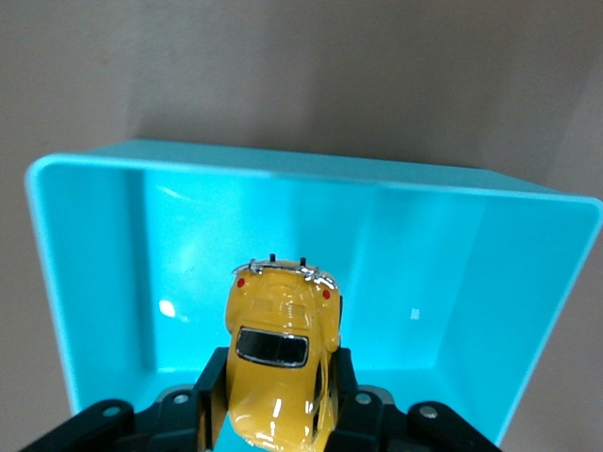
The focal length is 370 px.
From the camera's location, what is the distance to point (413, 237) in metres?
0.327

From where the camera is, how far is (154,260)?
12.01 inches

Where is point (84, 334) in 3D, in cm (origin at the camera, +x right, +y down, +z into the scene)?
(-14.1, 6.7, 23.2)

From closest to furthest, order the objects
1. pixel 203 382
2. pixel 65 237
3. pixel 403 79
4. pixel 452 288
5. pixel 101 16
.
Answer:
pixel 203 382
pixel 65 237
pixel 101 16
pixel 403 79
pixel 452 288

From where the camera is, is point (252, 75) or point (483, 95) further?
point (483, 95)

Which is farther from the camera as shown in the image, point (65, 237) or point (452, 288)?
point (452, 288)

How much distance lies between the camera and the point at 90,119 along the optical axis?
258mm

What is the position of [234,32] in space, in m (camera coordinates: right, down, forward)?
(-0.048, -0.135, 0.248)

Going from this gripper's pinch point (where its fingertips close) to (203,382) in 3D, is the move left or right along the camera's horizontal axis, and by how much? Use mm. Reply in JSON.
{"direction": "left", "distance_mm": 25}

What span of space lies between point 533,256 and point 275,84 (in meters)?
0.230

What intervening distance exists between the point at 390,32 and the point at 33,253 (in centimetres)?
32.5

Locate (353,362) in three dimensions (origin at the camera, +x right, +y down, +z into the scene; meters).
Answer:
(0.051, 0.136, 0.376)

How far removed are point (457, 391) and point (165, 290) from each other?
0.958 ft

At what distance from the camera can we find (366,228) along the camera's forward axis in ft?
1.043

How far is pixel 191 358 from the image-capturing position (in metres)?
0.349

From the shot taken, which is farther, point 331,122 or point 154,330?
point 154,330

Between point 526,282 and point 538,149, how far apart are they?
0.119 meters

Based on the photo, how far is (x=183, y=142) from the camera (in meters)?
0.272

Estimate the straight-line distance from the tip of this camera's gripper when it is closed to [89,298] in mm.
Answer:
146

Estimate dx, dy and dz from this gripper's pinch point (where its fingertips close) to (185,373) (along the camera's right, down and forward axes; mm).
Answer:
(-105, 77, 188)

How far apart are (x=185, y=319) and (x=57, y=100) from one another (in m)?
0.200

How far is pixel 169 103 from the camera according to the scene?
26.0cm

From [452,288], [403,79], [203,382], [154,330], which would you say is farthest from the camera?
[452,288]

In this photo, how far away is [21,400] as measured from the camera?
0.347 meters

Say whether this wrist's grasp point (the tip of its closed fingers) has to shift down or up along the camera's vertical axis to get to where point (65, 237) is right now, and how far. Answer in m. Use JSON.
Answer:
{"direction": "up", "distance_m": 0.058}

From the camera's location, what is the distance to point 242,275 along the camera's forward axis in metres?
0.147

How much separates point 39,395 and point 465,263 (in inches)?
16.79
